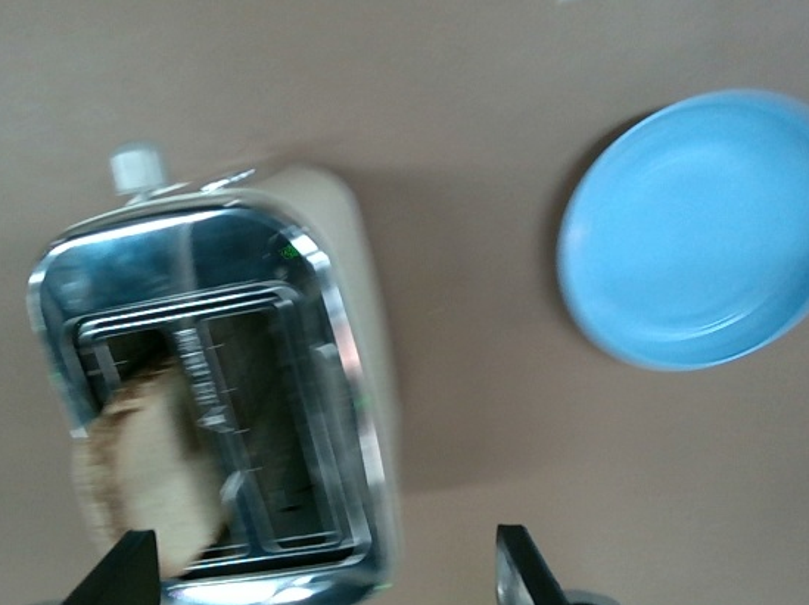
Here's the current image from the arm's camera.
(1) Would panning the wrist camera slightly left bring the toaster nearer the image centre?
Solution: Yes
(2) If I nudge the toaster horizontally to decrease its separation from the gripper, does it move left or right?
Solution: Right
